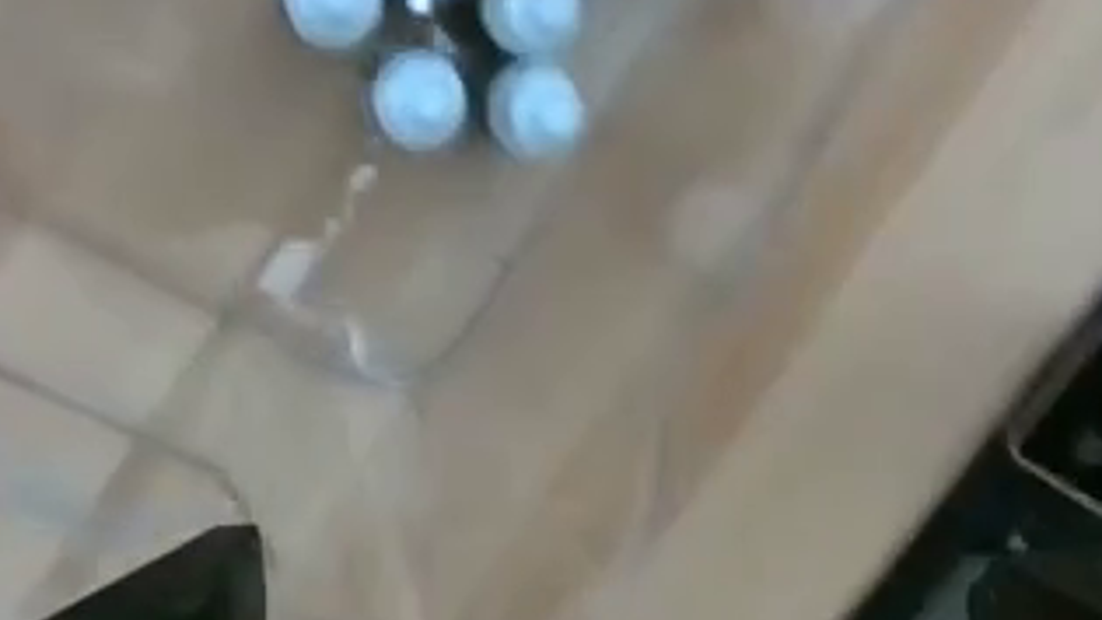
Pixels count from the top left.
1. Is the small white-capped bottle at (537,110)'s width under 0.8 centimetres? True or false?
False.
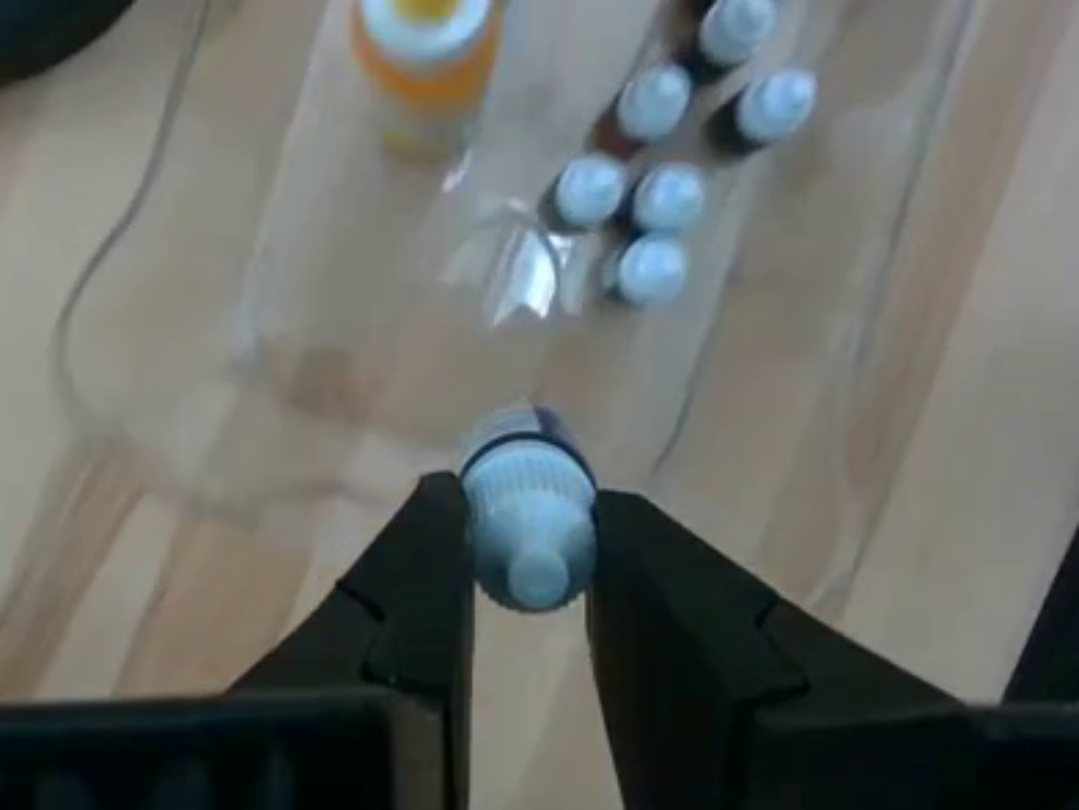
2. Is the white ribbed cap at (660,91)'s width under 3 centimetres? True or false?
True.
